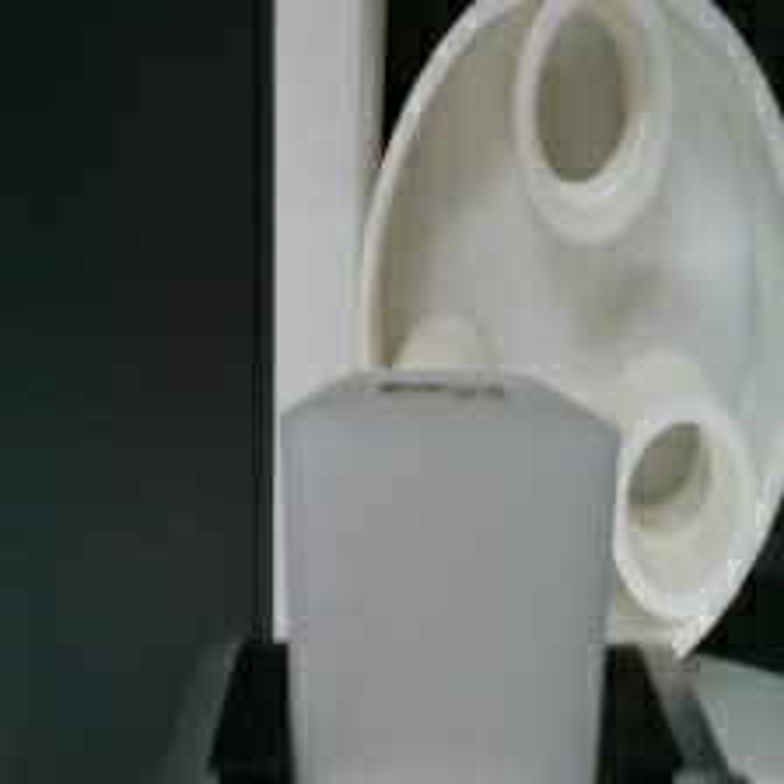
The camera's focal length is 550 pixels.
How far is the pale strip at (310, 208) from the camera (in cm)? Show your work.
Physical size ≈ 2.2 cm
Edges: (274, 208), (365, 208)
Apparent size = 365 − 274 = 91 px
Distance from the camera = focal length × physical size ÷ apparent size = 550 × 2.2 ÷ 91 = 13.3 cm
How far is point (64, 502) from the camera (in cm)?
19.8
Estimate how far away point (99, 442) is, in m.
0.19
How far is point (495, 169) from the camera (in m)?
0.15
